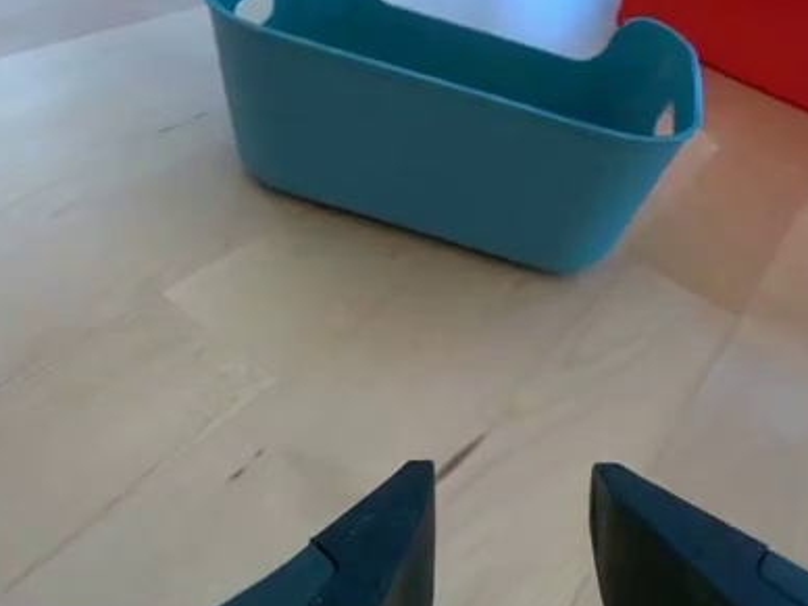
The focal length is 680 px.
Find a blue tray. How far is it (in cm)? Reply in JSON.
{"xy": [473, 138], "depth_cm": 19.7}
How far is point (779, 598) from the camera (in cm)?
6.1
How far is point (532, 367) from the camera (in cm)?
20.6
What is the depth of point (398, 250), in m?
0.229
